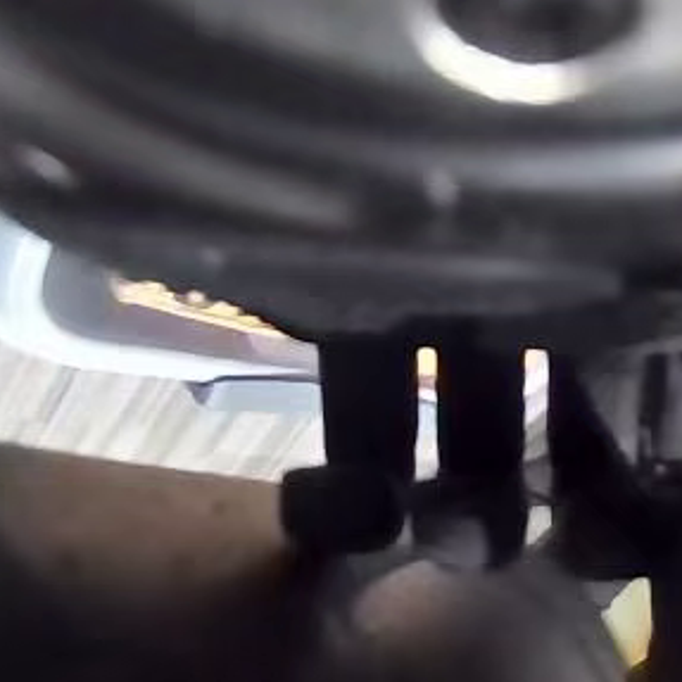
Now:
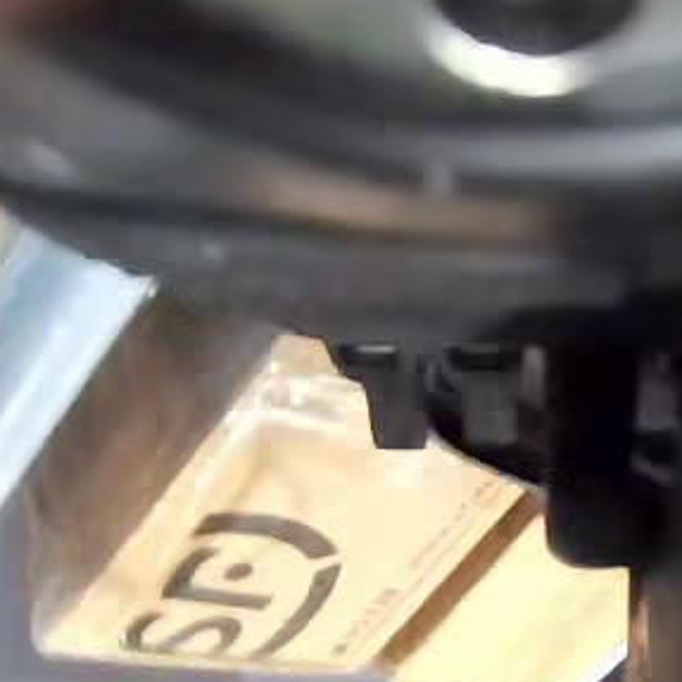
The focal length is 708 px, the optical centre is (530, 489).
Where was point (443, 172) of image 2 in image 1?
moved
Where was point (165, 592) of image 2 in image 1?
hidden
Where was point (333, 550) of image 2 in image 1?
hidden
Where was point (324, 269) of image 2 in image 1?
on the gripper
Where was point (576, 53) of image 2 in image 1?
moved
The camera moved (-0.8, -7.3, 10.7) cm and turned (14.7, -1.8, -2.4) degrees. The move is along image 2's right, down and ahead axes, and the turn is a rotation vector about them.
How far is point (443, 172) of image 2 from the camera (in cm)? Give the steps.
Same point in image 1: it moved, so can't triangulate
Depth ≈ 4.5 cm
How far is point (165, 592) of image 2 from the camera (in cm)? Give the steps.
Same point in image 1: hidden, so can't triangulate
Depth ≈ 24.3 cm
